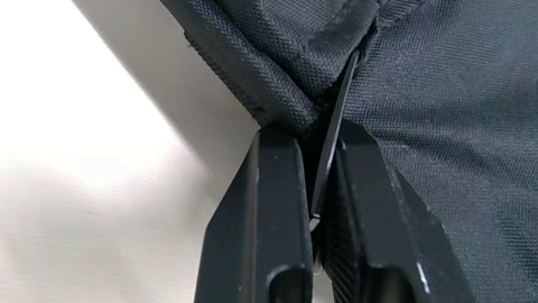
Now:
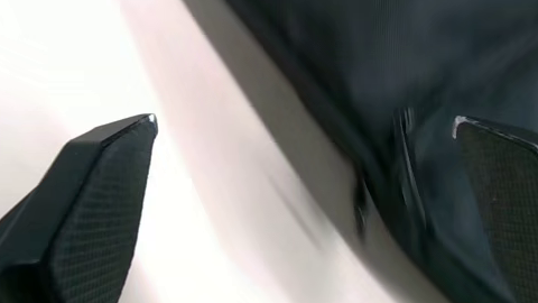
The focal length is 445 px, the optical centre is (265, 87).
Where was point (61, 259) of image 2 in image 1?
on the gripper
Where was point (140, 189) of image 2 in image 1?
on the gripper
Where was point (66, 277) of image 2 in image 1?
on the gripper
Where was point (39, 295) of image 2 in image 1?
on the gripper
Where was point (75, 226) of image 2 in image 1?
on the gripper
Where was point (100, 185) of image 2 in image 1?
on the gripper
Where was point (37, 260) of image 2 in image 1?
on the gripper
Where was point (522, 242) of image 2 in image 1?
on the gripper
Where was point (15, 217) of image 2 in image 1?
on the gripper
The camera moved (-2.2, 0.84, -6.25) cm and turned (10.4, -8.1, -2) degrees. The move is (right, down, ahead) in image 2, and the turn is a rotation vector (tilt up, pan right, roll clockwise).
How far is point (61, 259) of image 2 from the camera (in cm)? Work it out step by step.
Match in image 1: it moves with the camera, so can't triangulate
Estimated depth ≈ 5.9 cm
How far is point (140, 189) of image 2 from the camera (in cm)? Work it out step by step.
Match in image 1: it moves with the camera, so can't triangulate
Estimated depth ≈ 9.0 cm
